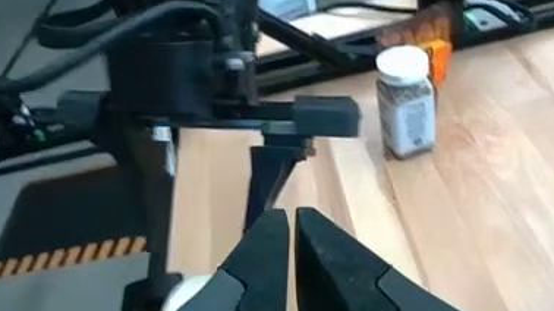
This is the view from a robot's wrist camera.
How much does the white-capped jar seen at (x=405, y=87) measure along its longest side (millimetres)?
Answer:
roughly 110mm
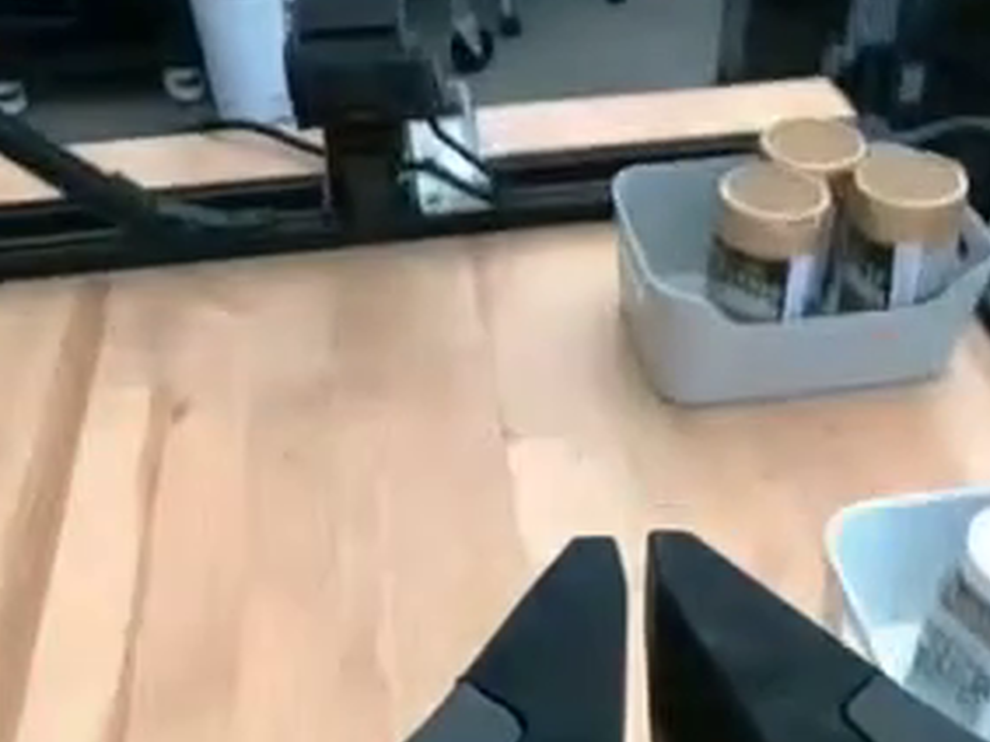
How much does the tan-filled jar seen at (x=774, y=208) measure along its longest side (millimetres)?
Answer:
roughly 80mm
